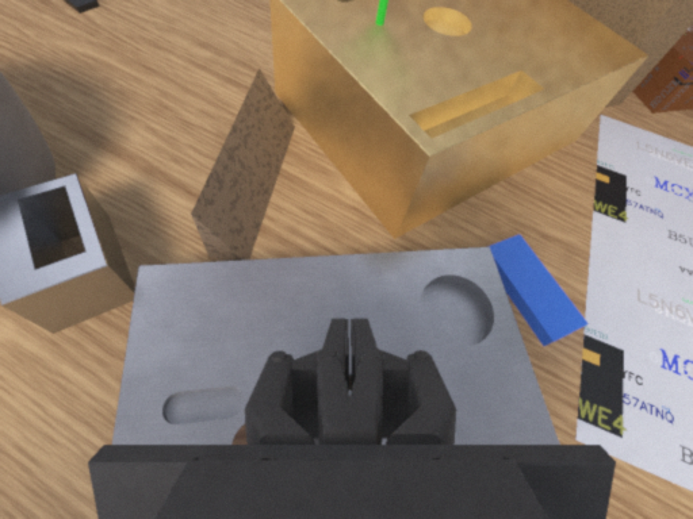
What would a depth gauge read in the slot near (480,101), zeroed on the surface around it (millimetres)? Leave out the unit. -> 18
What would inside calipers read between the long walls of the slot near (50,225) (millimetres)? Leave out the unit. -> 22
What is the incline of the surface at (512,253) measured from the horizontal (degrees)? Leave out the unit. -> 0
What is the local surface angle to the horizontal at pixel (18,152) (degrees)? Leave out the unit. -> 88
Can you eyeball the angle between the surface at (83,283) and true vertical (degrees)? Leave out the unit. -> 1
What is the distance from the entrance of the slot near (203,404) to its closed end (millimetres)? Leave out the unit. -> 5
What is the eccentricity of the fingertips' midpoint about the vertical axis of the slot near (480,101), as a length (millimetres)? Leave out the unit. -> 156
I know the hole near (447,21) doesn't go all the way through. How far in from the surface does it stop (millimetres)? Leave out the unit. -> 8
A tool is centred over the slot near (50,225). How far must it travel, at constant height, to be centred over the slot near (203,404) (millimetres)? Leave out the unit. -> 115
